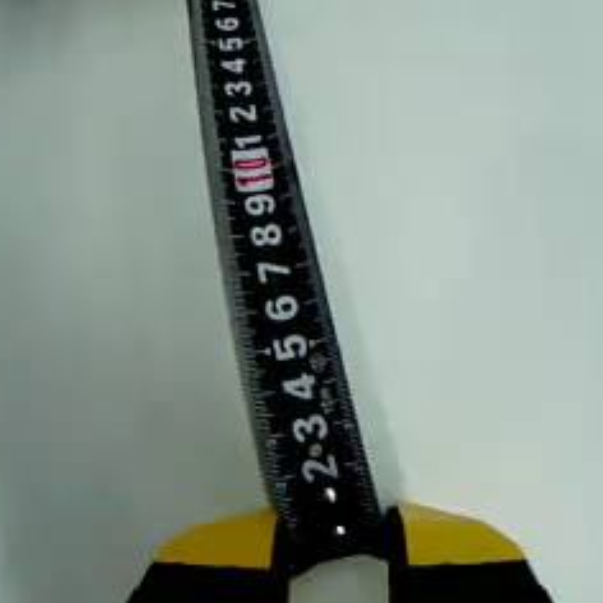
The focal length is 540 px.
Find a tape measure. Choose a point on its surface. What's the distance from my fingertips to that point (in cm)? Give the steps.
Where the fingertips would meet: pixel (359, 502), depth ≈ 12.5 cm
Tape measure: pixel (312, 453), depth ≈ 11.0 cm
Ahead = object depth - fingertip depth = 11.0 - 12.5 = -1.5 cm
Right of the fingertips ≈ -1.1 cm
Down from the fingertips ≈ -1.9 cm
Distance = sqrt(ahead^2 + right^2 + down^2) = sqrt((-1.5)^2 + (-1.1)^2 + (-1.9)^2) = 2.7 cm
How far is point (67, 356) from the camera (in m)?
0.142
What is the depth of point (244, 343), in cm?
12.1
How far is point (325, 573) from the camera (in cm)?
12.2
